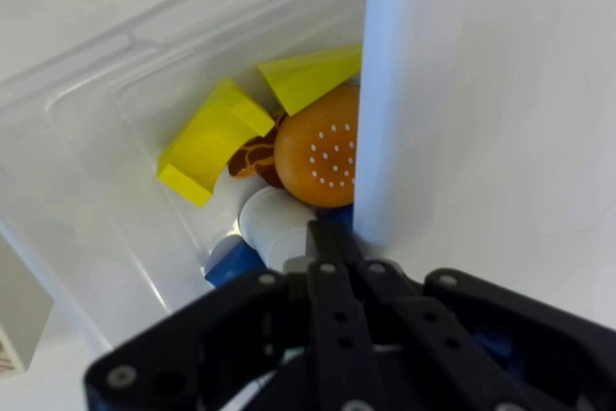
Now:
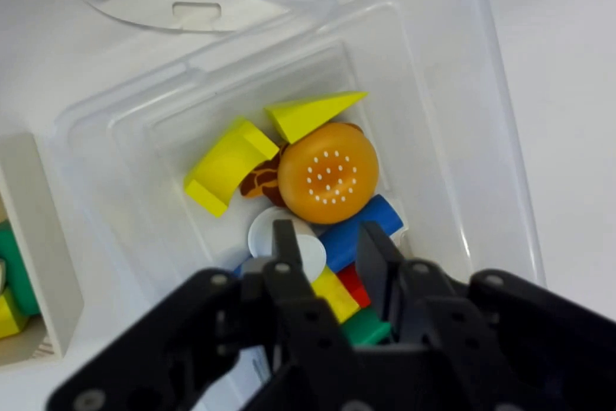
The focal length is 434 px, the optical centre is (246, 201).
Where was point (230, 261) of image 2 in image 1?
[219, 247]
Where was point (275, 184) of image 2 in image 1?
[271, 163]
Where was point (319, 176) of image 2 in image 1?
[325, 155]
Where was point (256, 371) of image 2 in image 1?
hidden
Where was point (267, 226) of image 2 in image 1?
[261, 210]
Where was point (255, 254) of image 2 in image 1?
[248, 241]
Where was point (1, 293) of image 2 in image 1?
out of view
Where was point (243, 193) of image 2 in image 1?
[232, 173]
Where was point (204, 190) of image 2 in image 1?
[182, 177]
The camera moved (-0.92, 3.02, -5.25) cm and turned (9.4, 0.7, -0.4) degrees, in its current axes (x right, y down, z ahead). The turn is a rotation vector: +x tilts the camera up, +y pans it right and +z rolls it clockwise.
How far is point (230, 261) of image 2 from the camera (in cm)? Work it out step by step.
Match in image 1: (219, 247)
Lens distortion: small
Without the rotation = (219, 247) rotated by (-9.4, -0.7, 0.4) degrees = (212, 321)
Parallax in y = 321 - 261 = 60 px
Pixels from centre = 321 - 201 = 120 px
Depth = (focal length · move down - pixels from centre · move ahead) / parallax = (434 · 3.02 - 120 · (-5.25)) / 60 = (1310.68 - (-630)) / 60 = 1940.68 / 60 = 32.3 cm
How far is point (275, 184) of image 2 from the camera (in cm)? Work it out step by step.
Match in image 1: (271, 163)
Lens distortion: small
Without the rotation = (271, 163) rotated by (-9.4, -0.7, 0.4) degrees = (266, 235)
Parallax in y = 235 - 184 = 51 px
Pixels from centre = 235 - 201 = 34 px
Depth = (focal length · move down - pixels from centre · move ahead) / parallax = (434 · 3.02 - 34 · (-5.25)) / 51 = (1310.68 - (-178.5)) / 51 = 1489.18 / 51 = 29.2 cm
